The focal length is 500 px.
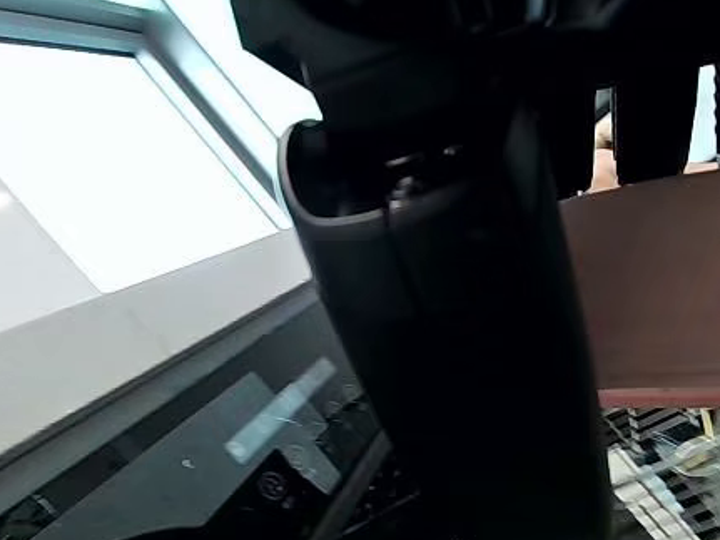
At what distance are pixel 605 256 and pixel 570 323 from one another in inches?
0.99

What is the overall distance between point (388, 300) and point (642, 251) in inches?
1.75

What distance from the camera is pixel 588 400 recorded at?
62 millimetres

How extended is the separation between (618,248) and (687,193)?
0.51 inches

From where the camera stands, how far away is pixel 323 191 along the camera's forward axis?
5.8 centimetres

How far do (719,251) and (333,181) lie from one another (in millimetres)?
59

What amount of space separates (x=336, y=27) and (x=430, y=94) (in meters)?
0.011

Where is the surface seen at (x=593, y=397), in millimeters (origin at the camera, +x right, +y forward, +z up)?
(31, 63, -17)

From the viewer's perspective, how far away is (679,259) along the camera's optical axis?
7.3 centimetres

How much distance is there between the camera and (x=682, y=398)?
0.075 meters

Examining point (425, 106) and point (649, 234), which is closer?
point (425, 106)

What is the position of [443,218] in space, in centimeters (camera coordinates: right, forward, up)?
(0.9, 5.2, 0.5)

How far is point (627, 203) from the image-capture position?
0.253 ft

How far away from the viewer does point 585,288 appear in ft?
0.251

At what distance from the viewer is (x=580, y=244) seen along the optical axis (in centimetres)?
7.8

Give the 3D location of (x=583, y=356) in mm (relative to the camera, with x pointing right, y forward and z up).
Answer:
(28, 60, -11)

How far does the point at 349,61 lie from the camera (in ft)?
0.168

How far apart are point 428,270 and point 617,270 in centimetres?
3.9

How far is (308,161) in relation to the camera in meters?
0.059
